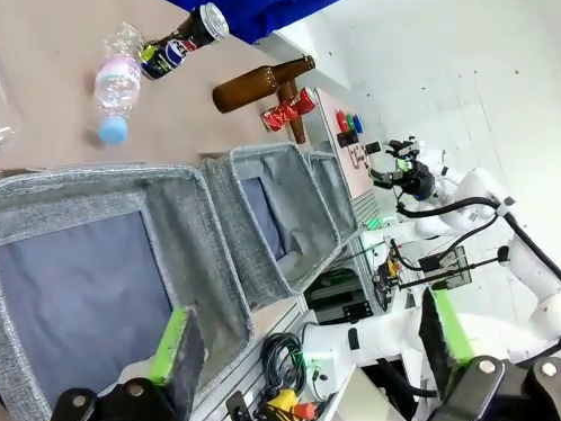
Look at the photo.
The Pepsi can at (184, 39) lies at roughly 0.5 m from the camera.
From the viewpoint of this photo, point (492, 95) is 3.0 m away.
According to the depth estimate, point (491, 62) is 3.0 m from the camera.
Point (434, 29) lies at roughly 3.1 m from the camera.
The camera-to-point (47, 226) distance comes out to 0.3 m.
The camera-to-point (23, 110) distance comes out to 0.3 m.
